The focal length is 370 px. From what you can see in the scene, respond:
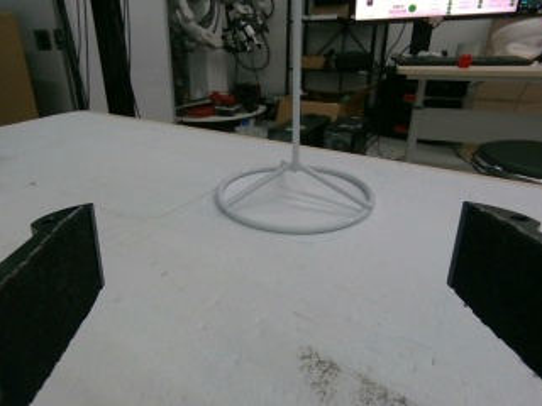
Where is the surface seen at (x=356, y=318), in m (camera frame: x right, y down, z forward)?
(0.043, 0.060, 0.195)

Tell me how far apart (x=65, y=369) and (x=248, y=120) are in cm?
309.1

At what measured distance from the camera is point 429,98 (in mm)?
2469

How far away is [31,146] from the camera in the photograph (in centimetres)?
46.3

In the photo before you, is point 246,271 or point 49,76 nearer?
point 246,271

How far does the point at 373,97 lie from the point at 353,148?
4.081 ft

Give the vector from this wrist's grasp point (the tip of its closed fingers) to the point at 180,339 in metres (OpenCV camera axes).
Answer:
(-0.042, 0.060, 0.064)

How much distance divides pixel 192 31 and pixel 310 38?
1.038 m

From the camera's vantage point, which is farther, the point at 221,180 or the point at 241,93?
the point at 241,93

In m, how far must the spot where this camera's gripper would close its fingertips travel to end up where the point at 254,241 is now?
0.149

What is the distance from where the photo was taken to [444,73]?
1.255 metres

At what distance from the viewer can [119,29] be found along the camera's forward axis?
132.5 centimetres

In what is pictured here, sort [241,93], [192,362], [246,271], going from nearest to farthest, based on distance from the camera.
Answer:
[192,362] → [246,271] → [241,93]

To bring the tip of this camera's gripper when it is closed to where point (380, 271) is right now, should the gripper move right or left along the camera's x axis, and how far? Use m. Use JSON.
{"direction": "right", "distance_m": 0.068}

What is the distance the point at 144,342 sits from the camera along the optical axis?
17.3 centimetres

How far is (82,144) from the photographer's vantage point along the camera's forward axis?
46.9cm

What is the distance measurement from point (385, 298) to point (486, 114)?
1727 mm

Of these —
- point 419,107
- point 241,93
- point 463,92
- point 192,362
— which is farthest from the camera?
point 241,93

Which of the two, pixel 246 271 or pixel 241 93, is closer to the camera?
pixel 246 271

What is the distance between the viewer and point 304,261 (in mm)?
240

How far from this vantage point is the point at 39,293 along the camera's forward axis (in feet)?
0.204

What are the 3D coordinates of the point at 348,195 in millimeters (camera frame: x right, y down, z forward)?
(63, -6, 311)

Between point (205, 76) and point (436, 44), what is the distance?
177.4cm

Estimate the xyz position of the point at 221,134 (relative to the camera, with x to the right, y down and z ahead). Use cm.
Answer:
(-7.1, -9.7, 51.5)

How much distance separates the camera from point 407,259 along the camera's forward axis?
0.804 feet

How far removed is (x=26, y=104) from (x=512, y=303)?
89.12 inches

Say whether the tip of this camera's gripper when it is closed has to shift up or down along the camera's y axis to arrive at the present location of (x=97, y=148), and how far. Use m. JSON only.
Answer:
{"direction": "up", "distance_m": 0.078}
